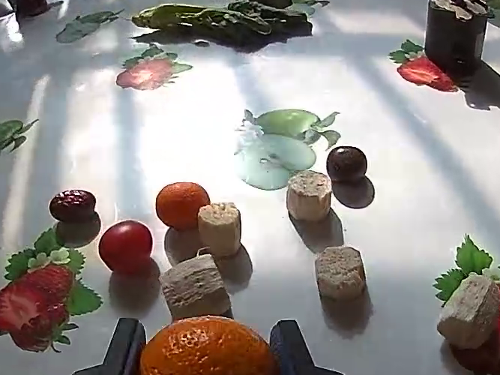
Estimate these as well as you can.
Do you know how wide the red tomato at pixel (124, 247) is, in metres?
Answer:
I'd say 0.030 m.
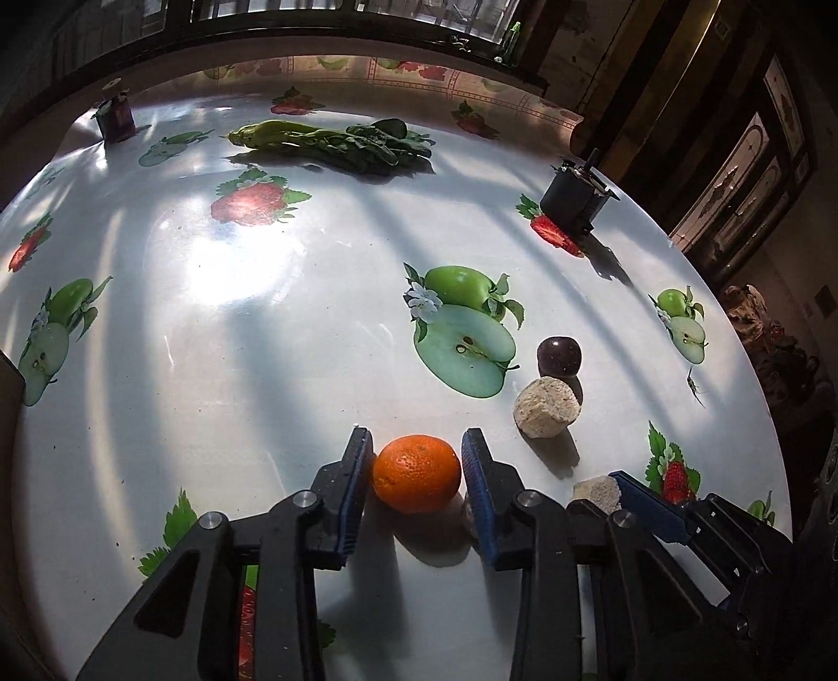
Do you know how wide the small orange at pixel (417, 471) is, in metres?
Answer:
I'd say 0.030 m.
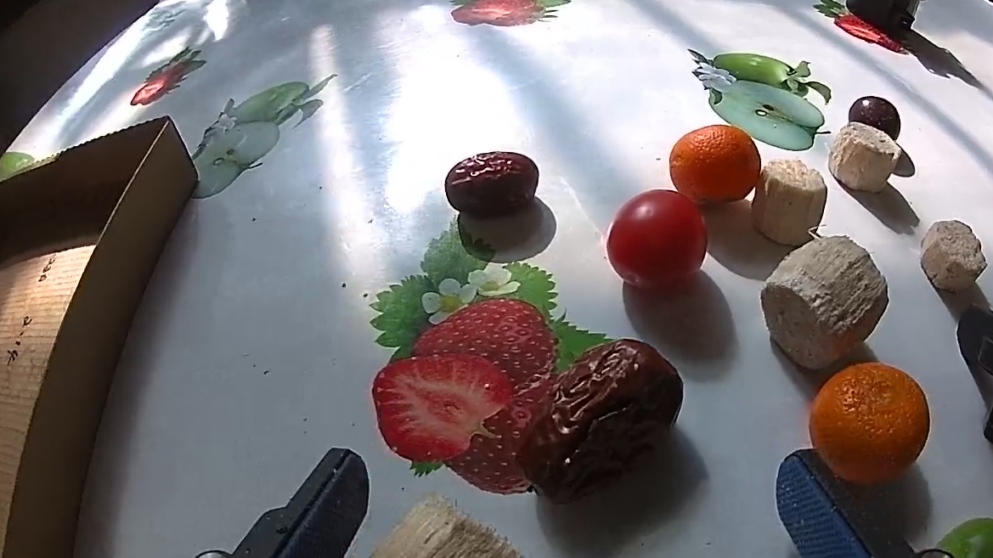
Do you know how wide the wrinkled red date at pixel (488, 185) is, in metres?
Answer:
I'd say 0.022 m.
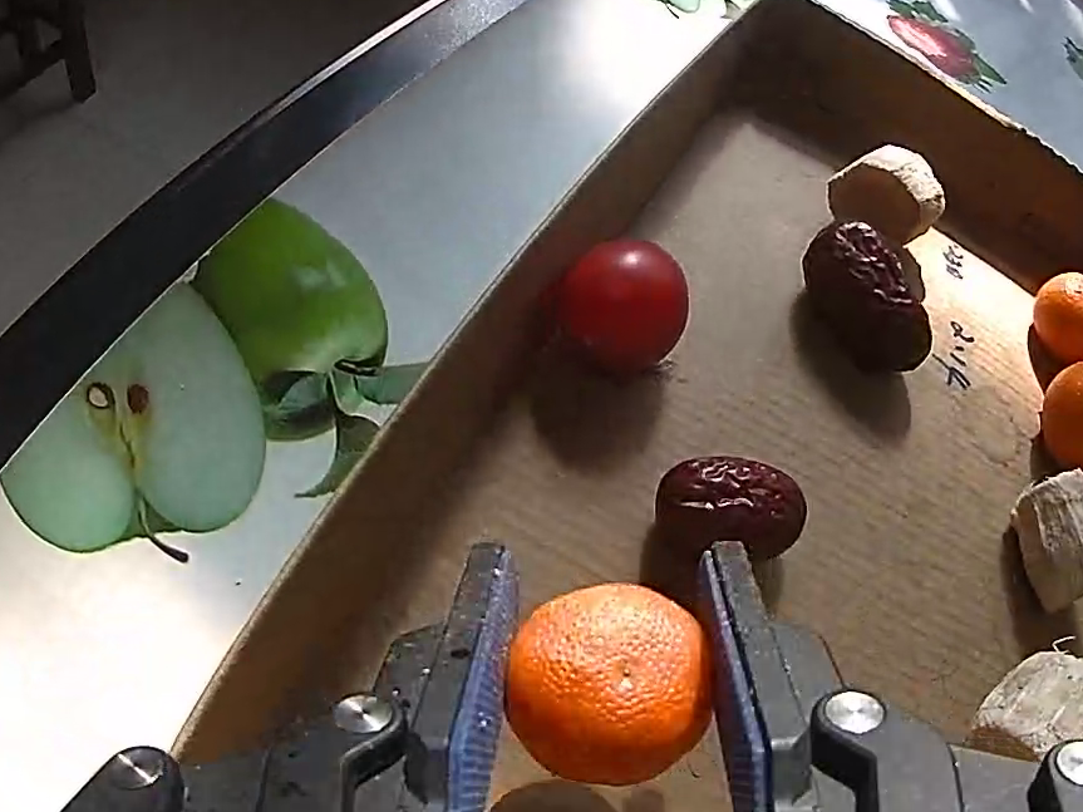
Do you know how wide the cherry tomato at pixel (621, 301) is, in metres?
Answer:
I'd say 0.029 m.
